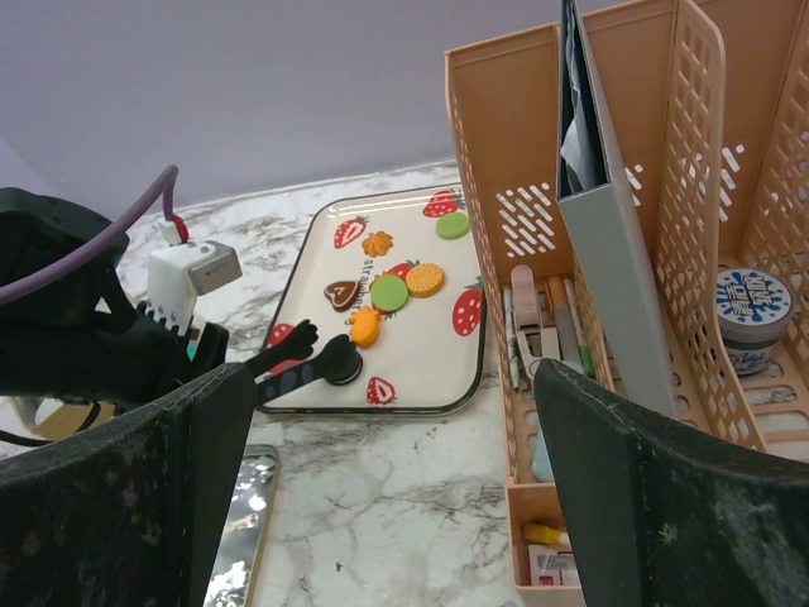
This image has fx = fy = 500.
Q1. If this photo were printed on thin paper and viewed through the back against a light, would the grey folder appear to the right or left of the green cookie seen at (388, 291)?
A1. left

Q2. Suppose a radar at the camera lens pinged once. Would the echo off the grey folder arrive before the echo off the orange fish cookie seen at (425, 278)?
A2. yes

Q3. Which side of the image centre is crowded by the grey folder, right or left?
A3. right

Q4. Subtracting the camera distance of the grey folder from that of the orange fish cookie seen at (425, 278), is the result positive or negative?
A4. positive

